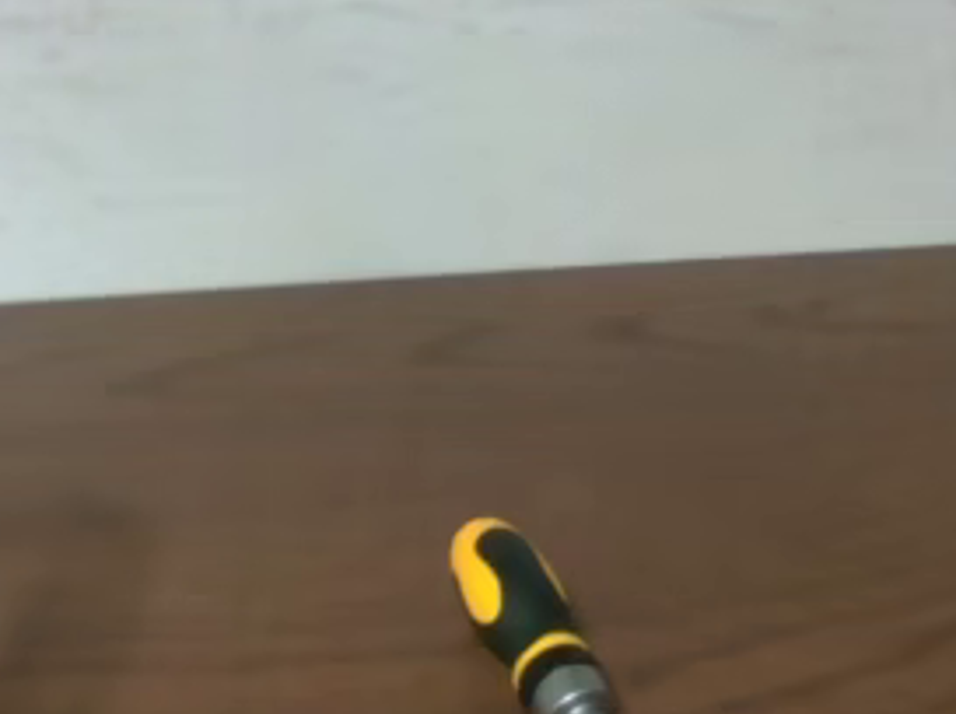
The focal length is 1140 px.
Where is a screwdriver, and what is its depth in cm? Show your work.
Location: (509, 586)
Endpoints: (519, 697), (591, 654)
Span in pixels = √((591 - 519)² + (697 - 654)²) = 84 px
True span ≈ 2.5 cm
Depth = focal length × true span / span in pixels = 1140 × 2.5 / 84 = 33.9 cm
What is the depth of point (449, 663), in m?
0.355
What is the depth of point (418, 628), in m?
0.369
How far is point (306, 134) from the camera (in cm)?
55.9
